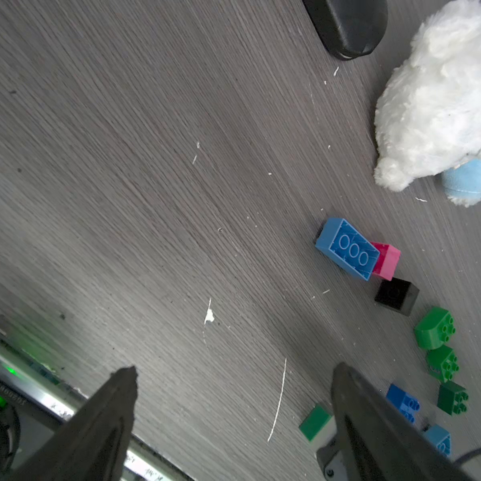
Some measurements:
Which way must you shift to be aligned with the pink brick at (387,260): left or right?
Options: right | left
right
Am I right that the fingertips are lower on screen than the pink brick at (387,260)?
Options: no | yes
yes
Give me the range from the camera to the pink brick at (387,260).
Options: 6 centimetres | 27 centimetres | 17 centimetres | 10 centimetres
27 centimetres
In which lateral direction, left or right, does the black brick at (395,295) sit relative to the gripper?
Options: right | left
right
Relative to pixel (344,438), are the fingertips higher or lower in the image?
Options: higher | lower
higher
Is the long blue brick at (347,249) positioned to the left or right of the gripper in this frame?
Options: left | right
right
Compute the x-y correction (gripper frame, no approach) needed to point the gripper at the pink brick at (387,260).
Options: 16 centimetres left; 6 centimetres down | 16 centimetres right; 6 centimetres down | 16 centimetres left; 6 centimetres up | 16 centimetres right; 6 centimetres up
16 centimetres right; 6 centimetres down
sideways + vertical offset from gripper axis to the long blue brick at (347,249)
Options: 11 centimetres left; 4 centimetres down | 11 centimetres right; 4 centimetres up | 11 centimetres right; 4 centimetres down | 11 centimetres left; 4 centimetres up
11 centimetres right; 4 centimetres down
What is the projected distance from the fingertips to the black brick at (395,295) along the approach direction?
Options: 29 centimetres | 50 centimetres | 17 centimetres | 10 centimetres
17 centimetres
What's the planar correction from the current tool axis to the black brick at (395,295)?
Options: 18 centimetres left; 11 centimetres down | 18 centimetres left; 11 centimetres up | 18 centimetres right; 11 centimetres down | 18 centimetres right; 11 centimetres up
18 centimetres right; 11 centimetres down
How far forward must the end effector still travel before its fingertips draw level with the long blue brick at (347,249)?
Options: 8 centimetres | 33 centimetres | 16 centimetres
16 centimetres
